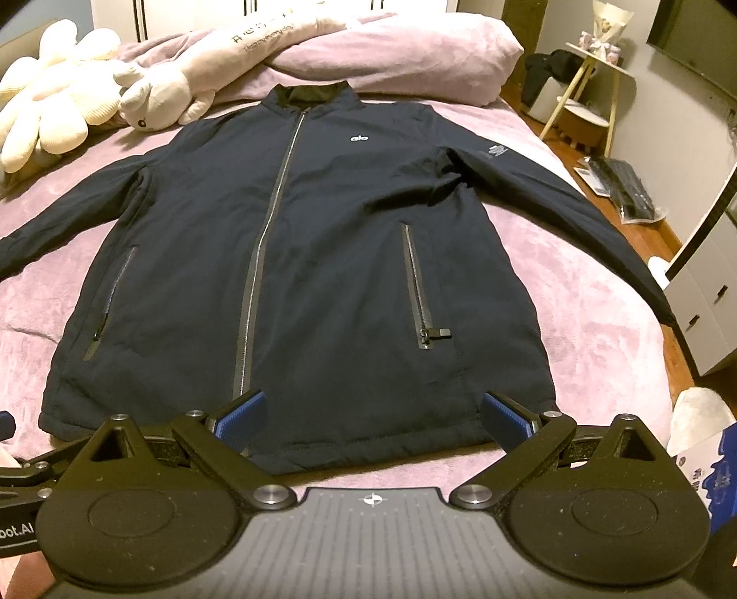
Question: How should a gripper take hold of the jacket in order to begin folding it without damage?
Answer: Gently pinch the fabric at the hem, avoiding the zips.

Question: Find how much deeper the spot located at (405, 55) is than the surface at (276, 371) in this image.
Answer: Approx. 0.333 meters.

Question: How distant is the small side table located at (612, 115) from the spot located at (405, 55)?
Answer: Approx. 1.798 meters.

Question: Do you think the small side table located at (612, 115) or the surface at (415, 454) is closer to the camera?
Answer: The surface at (415, 454).

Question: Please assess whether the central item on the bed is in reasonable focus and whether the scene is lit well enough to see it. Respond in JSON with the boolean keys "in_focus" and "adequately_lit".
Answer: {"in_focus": true, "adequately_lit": true}

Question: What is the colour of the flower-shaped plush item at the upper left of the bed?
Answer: Cream or pale yellow

